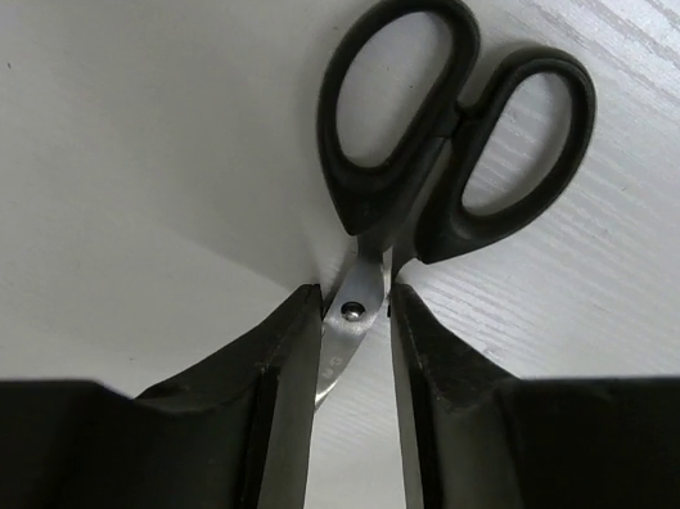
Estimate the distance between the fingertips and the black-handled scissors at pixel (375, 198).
about 34 millimetres
